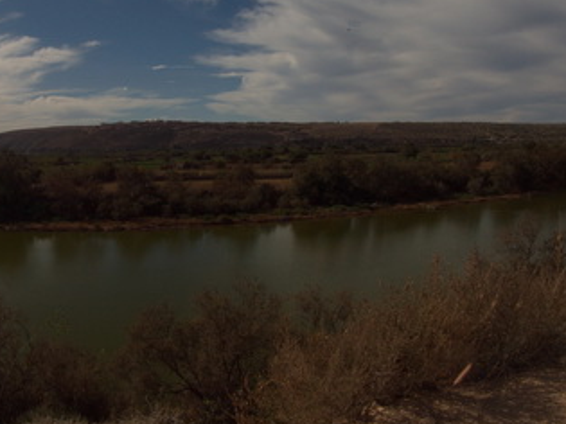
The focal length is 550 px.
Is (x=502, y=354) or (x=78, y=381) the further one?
(x=78, y=381)

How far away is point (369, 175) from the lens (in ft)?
136

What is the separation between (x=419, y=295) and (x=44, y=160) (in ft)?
214

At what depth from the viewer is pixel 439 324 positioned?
4689 mm

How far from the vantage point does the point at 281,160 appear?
59.2 m

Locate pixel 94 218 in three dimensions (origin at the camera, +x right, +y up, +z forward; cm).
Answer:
(-1253, -40, 3552)

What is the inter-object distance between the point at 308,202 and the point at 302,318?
2574cm

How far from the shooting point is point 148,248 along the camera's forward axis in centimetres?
2876

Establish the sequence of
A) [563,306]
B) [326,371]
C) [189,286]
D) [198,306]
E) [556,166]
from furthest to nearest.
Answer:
1. [556,166]
2. [189,286]
3. [198,306]
4. [563,306]
5. [326,371]

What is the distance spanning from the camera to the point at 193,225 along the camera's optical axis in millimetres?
34514

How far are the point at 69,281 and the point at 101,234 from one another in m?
11.4

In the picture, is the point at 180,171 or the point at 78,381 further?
the point at 180,171

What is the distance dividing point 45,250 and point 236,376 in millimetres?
22152

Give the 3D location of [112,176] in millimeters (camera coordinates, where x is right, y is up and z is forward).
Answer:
(-13085, 2681, 40813)

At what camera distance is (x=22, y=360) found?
1112 cm

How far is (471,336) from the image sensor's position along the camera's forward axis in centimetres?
488

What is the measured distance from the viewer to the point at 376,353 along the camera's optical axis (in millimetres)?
4341

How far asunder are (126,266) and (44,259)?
503cm

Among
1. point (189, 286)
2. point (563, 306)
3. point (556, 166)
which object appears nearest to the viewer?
point (563, 306)

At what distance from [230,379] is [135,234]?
24.1 m

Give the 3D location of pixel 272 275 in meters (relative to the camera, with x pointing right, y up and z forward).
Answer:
(-0.51, -2.40, 21.73)

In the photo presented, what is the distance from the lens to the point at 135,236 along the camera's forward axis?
32.1m

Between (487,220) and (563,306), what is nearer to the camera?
(563,306)
